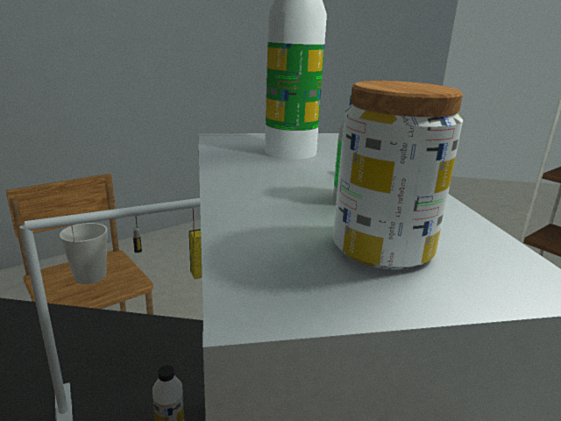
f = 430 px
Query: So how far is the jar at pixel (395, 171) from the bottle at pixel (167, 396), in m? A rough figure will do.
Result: 0.72
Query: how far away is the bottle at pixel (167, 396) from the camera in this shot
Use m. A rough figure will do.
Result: 0.83
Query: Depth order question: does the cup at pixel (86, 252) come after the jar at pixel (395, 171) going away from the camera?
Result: Yes
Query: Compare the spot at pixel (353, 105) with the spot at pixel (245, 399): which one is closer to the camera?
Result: spot at pixel (245, 399)
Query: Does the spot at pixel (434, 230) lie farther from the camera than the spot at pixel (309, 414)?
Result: Yes
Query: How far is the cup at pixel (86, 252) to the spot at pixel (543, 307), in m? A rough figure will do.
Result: 0.74
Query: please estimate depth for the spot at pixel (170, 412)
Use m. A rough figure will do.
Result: 0.85
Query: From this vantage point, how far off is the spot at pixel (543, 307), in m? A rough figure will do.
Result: 0.29
